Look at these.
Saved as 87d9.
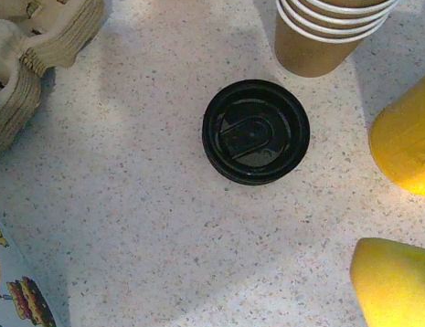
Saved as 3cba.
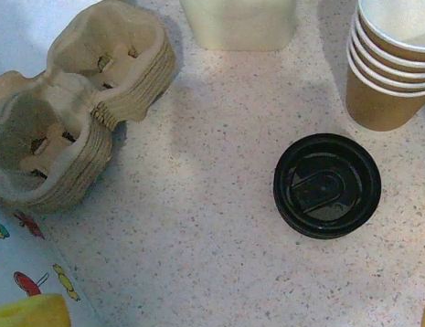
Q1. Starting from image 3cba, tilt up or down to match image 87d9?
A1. down

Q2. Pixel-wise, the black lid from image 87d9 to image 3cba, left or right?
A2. right

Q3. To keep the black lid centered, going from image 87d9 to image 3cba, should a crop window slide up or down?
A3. down

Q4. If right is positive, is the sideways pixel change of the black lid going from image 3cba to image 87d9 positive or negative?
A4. negative

